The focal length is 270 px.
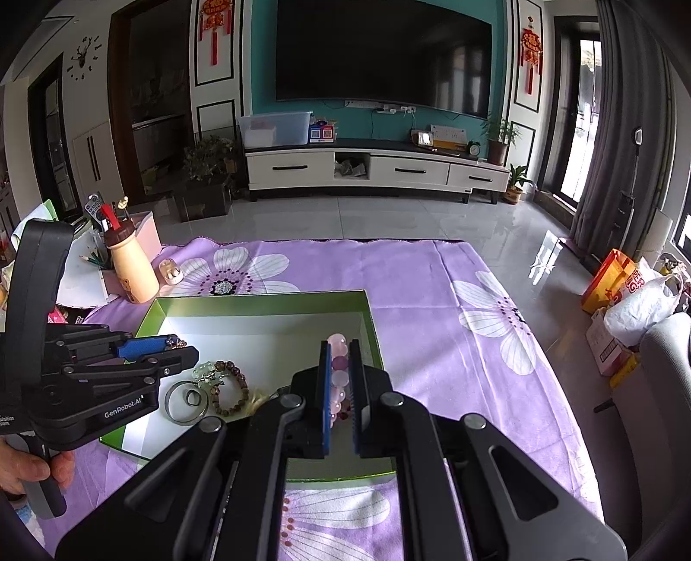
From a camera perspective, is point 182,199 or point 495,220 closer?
point 182,199

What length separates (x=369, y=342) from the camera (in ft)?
0.942

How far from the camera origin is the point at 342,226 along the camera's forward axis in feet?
5.013

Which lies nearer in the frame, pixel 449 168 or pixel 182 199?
pixel 182 199

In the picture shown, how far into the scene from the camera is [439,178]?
1773 mm

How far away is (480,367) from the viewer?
304 mm

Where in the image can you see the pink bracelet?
(338, 374)

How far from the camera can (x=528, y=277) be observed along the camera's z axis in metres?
1.232

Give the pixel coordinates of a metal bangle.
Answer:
(184, 404)

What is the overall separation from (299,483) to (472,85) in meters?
2.453

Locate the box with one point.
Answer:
[259,302]

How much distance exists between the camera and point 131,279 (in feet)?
1.151

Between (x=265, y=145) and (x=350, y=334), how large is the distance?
166.4 centimetres

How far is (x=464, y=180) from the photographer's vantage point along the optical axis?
1786 mm

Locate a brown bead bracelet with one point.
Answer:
[233, 389]

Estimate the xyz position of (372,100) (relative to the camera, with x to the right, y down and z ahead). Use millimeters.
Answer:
(227, -1329, 1619)

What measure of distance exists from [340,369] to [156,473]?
0.311 ft

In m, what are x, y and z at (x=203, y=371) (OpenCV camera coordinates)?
(-0.174, 0.115, 0.291)

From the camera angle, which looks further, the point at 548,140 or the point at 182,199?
the point at 548,140

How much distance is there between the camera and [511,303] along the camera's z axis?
401mm

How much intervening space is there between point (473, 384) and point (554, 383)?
14.1cm
